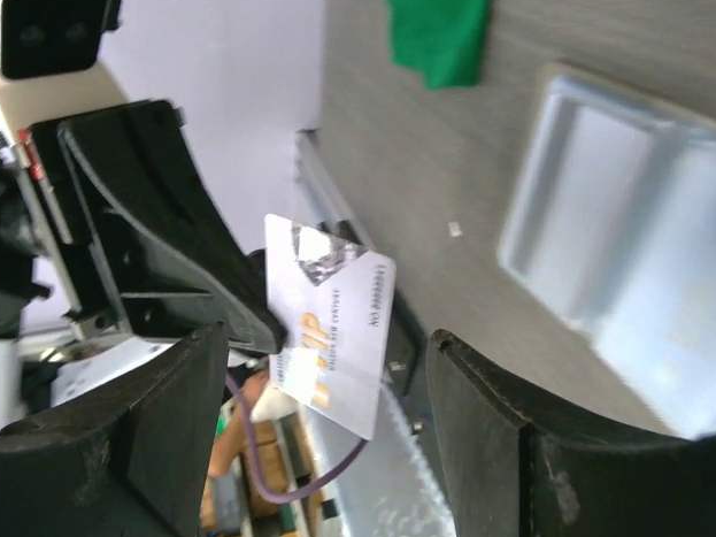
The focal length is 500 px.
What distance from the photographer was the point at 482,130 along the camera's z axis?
0.29 metres

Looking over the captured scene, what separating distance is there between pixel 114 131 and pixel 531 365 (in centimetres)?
23.9

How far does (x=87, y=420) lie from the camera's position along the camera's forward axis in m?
0.07

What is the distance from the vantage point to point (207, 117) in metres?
0.65

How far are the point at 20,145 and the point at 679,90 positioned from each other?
0.818 feet

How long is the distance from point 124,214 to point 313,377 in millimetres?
101

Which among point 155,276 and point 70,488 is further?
point 155,276

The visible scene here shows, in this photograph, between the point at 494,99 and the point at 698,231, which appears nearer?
the point at 698,231

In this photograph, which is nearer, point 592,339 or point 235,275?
point 235,275

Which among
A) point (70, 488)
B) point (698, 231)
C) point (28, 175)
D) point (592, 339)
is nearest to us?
point (70, 488)

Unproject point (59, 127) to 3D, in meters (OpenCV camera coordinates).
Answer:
(-0.119, -0.056, 0.192)

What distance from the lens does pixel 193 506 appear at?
10.9cm

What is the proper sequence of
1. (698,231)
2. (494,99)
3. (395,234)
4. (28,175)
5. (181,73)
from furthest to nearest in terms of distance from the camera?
1. (181,73)
2. (395,234)
3. (494,99)
4. (28,175)
5. (698,231)

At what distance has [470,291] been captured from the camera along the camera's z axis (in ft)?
1.08

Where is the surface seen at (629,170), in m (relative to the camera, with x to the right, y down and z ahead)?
(0.100, -0.036, 0.188)

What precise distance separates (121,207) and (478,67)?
206 mm

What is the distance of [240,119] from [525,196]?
50.9cm

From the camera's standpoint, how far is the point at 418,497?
0.46 meters

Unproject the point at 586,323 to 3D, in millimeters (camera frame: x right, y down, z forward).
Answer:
(99, 24, 220)

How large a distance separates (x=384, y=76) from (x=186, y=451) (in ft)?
1.23

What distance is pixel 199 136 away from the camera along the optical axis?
65.7cm

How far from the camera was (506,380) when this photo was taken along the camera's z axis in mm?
98

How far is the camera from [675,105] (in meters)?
0.18
